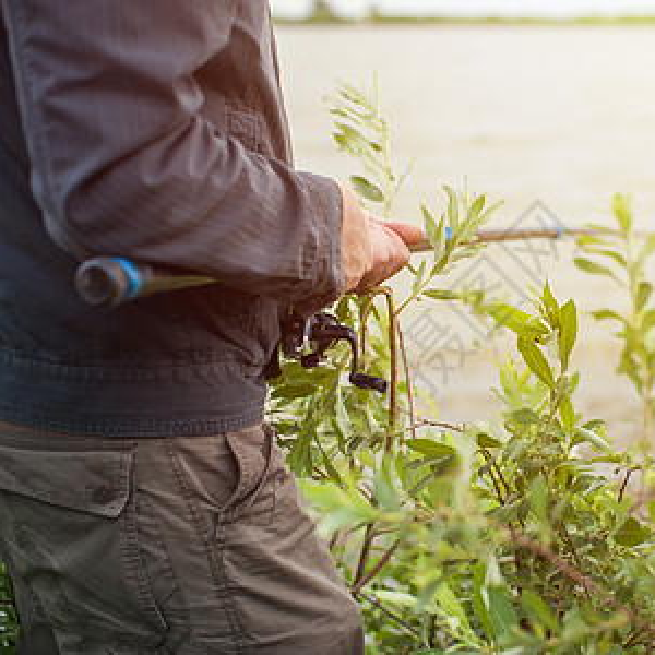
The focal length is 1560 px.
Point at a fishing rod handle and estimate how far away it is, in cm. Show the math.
Location: (127, 280)
Opposite edges: (75, 282), (212, 280)
Size in the image = √((212 - 75)² + (282 - 280)²) = 137 px
Physical size ≈ 16.0 cm
Distance = focal length · physical size / size in the image = 1560 · 16.0 / 137 = 182.2 cm
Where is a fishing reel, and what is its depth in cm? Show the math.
Location: (319, 341)
Opposite edges: (284, 319), (385, 383)
Size in the image = √((385 - 284)² + (383 - 319)²) = 120 px
Physical size ≈ 17.5 cm
Distance = focal length · physical size / size in the image = 1560 · 17.5 / 120 = 227.5 cm
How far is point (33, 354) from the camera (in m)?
2.053
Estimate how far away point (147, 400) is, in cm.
205.2
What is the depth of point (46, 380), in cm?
205.4
